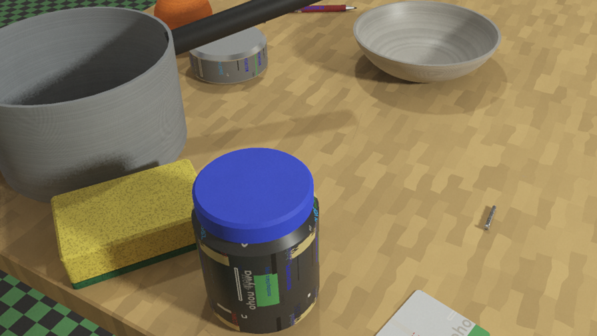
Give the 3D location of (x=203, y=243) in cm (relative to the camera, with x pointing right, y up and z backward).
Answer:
(-5.3, -4.2, -30.8)

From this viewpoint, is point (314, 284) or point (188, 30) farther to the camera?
point (188, 30)

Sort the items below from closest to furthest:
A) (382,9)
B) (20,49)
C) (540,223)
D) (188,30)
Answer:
(540,223) < (188,30) < (20,49) < (382,9)

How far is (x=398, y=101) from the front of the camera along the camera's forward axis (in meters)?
0.55

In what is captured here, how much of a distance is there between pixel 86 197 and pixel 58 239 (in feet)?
0.14

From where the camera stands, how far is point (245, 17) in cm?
47.8

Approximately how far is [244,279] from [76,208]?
0.16 m

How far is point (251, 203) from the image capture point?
0.985 feet

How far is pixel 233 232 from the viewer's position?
0.29 metres

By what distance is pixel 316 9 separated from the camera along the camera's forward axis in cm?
71.2

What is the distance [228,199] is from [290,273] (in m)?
0.06

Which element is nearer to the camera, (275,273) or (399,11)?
(275,273)

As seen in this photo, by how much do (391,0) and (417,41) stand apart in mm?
134

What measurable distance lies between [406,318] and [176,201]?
0.18 metres

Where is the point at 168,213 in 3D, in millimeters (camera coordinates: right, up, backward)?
(-91, -32, -390)

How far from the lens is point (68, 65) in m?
0.54

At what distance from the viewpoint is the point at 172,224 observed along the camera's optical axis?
0.38 meters

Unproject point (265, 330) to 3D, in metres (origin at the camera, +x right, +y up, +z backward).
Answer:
(-0.020, -0.100, -0.341)

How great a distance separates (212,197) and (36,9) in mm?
2416

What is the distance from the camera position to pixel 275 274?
31.0cm

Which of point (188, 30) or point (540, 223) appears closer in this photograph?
point (540, 223)

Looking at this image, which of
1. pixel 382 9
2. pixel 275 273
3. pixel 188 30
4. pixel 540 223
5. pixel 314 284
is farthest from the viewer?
pixel 382 9

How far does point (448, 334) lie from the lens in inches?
13.60
